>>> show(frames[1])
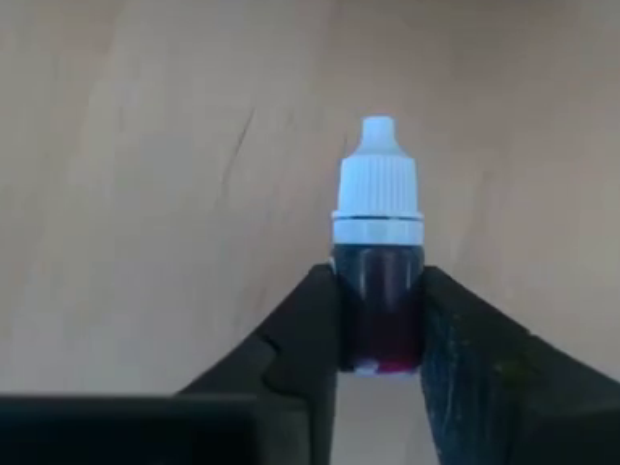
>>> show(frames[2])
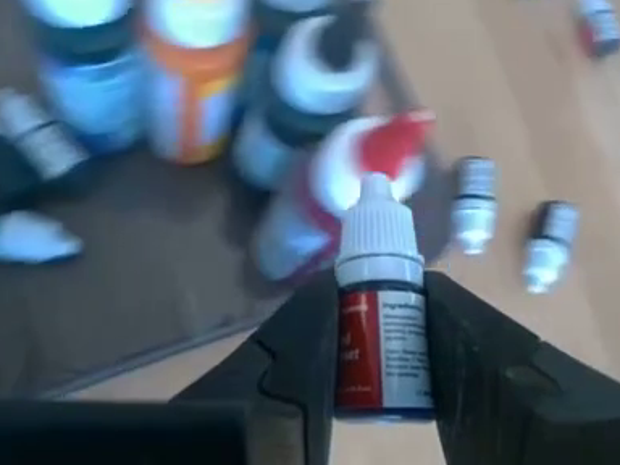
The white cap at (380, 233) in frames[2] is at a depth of 10.0 centimetres.
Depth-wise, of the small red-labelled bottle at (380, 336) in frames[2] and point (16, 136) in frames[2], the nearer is the small red-labelled bottle at (380, 336) in frames[2].
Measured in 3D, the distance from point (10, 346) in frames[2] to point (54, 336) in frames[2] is 1.5 centimetres.
